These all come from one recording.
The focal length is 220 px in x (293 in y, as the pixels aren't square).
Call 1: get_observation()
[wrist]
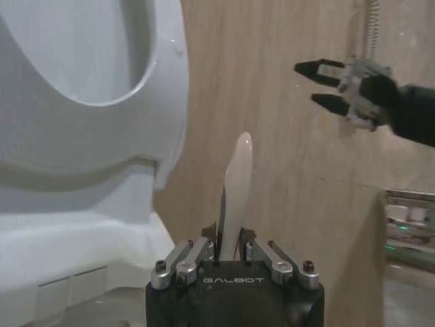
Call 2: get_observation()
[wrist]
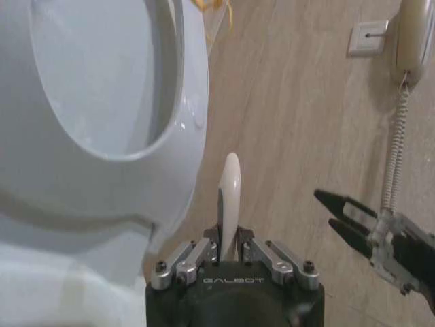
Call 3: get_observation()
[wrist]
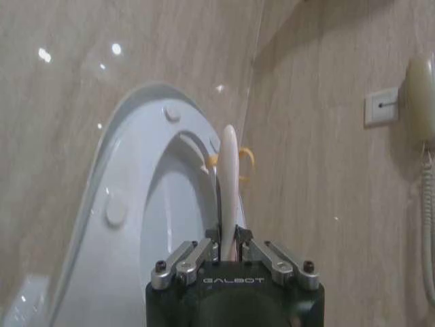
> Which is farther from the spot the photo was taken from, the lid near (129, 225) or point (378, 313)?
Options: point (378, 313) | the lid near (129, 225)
point (378, 313)
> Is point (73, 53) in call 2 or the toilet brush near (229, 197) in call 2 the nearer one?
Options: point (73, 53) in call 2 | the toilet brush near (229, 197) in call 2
the toilet brush near (229, 197) in call 2
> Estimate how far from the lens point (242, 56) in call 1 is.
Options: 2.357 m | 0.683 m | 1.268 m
0.683 m
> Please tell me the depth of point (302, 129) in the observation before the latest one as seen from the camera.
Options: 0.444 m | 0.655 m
0.655 m
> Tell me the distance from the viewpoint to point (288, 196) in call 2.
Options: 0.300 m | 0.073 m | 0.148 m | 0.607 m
0.607 m
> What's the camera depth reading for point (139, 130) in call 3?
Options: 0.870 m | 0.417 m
0.417 m
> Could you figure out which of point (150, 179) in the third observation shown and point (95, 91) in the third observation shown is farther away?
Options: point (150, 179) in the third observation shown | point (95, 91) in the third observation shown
point (95, 91) in the third observation shown
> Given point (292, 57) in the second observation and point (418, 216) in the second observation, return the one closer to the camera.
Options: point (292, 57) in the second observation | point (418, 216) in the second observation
point (418, 216) in the second observation
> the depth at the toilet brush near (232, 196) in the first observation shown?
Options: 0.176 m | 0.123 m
0.176 m
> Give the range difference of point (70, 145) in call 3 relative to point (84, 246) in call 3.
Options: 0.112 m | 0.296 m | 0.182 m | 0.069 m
0.296 m
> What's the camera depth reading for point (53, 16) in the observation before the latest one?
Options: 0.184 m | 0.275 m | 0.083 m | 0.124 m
0.275 m
